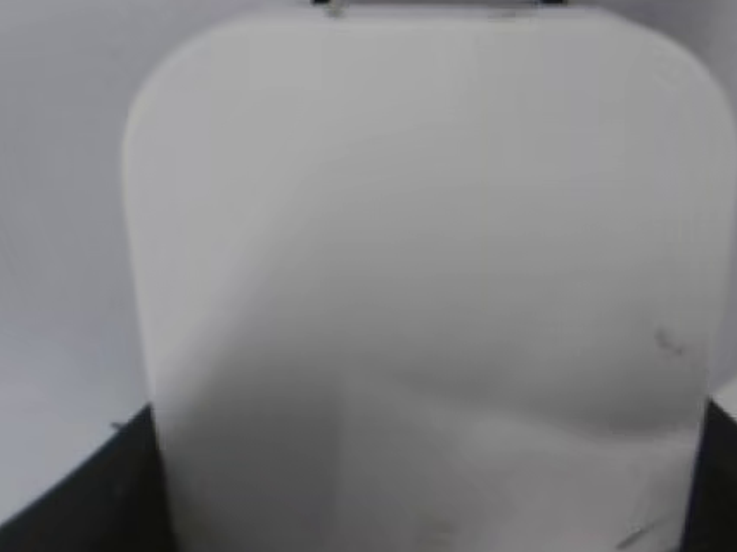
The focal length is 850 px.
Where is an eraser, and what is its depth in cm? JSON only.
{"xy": [433, 303], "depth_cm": 9.1}
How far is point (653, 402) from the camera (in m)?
0.095
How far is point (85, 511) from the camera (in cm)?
8.3
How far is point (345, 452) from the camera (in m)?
0.099
